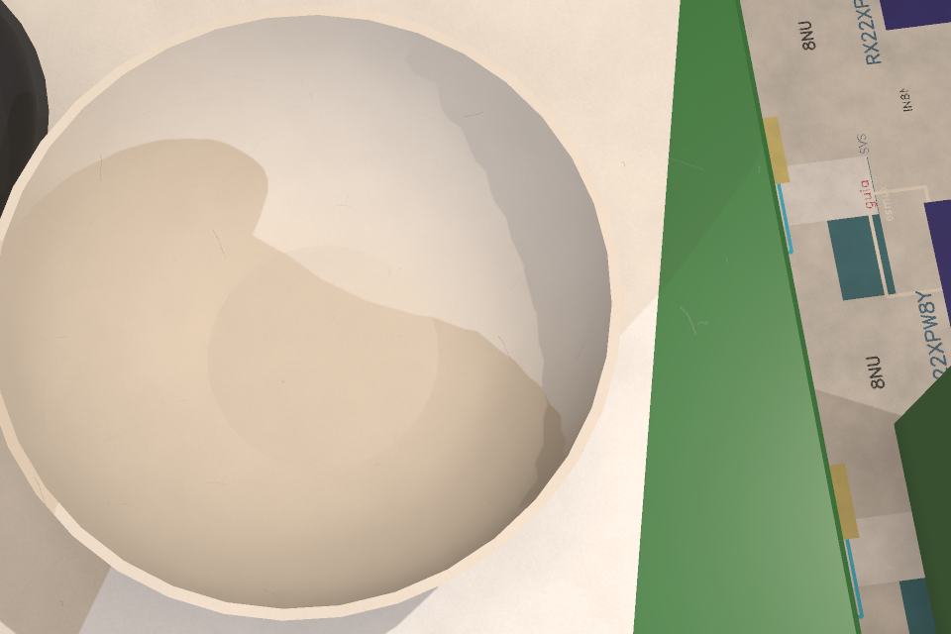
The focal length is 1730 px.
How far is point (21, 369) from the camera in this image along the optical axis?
0.477 metres

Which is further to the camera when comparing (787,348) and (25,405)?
(787,348)

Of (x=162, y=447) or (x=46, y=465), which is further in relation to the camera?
(x=162, y=447)

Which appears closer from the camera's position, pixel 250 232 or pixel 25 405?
pixel 25 405

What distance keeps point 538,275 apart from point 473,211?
31mm

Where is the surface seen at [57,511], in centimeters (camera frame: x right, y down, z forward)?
(-10.9, 5.1, 45.1)

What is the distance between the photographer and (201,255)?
1.738 ft

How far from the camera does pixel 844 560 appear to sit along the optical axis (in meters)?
0.510

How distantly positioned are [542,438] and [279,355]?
90mm

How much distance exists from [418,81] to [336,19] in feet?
0.103

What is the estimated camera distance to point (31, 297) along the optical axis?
487mm

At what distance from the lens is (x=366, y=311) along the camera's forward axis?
528 millimetres

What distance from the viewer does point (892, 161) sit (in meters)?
1.442

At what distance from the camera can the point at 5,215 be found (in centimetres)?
47.5

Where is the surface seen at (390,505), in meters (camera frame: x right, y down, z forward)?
(-0.025, 0.055, 0.504)

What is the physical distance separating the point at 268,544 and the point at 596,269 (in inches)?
4.79

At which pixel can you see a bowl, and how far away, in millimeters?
(304, 312), 528 millimeters

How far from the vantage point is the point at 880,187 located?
56.50 inches
